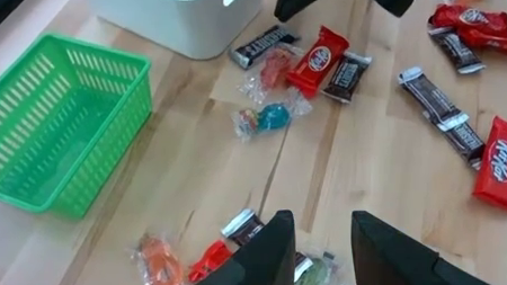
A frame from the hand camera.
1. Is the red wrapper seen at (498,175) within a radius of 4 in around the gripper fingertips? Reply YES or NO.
NO
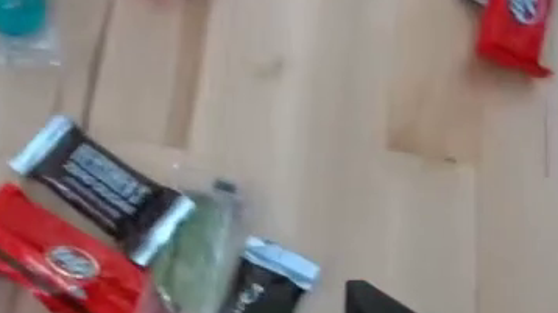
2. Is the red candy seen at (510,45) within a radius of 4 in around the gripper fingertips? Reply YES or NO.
NO
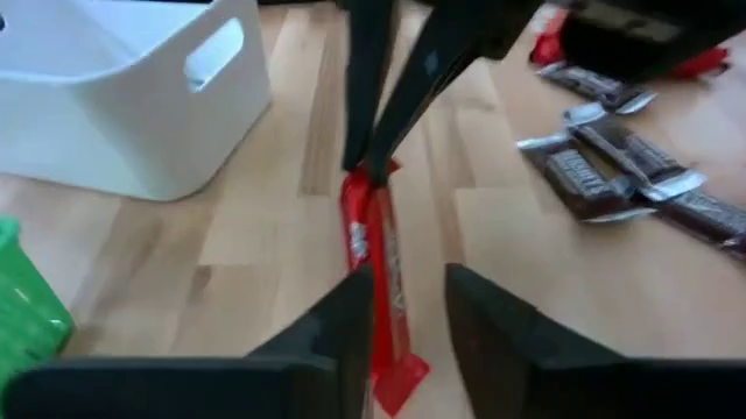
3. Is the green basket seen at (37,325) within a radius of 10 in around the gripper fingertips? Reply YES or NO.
YES
